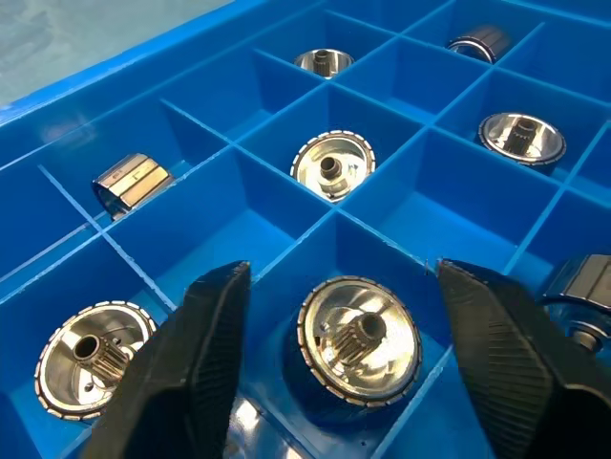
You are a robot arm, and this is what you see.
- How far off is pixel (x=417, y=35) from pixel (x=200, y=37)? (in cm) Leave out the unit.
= 11.7
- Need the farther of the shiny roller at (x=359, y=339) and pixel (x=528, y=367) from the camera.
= shiny roller at (x=359, y=339)
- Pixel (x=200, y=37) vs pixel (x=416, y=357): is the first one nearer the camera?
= no
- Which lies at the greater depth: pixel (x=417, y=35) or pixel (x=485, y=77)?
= pixel (x=417, y=35)
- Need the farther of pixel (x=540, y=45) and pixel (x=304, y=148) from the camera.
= pixel (x=540, y=45)
